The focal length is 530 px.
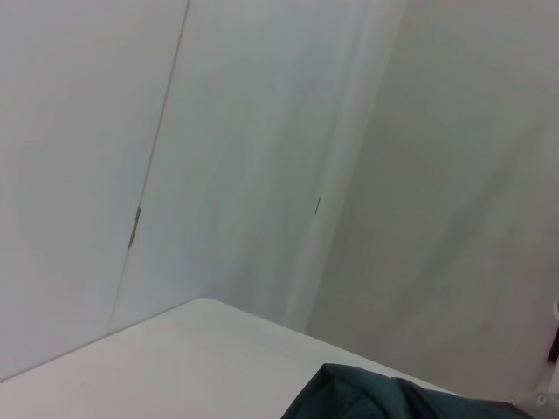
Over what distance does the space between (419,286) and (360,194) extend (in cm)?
30.1

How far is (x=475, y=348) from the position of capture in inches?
56.45

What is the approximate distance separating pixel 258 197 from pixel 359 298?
2.597ft

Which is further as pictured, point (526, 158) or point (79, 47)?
point (526, 158)

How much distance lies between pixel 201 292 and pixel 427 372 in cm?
95.5

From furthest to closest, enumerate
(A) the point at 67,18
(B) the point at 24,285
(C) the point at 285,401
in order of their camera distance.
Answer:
(C) the point at 285,401 → (B) the point at 24,285 → (A) the point at 67,18

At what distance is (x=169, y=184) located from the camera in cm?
56.7

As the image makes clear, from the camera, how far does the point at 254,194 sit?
0.808m

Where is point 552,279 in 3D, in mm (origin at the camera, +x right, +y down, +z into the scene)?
(710, 174, 1369)

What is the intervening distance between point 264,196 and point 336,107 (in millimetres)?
321

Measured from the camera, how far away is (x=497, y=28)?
1.357m

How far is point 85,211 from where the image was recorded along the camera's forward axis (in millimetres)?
455

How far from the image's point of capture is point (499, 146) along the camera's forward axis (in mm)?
1377

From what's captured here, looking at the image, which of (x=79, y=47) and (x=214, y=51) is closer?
(x=79, y=47)

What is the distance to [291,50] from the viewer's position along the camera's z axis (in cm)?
75.2

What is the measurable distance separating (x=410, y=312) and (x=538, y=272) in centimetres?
33.8

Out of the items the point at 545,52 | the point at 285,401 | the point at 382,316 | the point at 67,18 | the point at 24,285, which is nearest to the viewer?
the point at 67,18

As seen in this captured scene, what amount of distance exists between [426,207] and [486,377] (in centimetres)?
48.0

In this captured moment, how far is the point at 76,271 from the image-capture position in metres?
0.473

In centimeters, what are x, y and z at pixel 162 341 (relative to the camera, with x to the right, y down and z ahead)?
(-12.3, 14.3, 58.8)

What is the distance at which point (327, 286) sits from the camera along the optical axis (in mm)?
1545

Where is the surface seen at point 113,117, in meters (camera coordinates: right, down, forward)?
(-0.134, -0.079, 0.448)
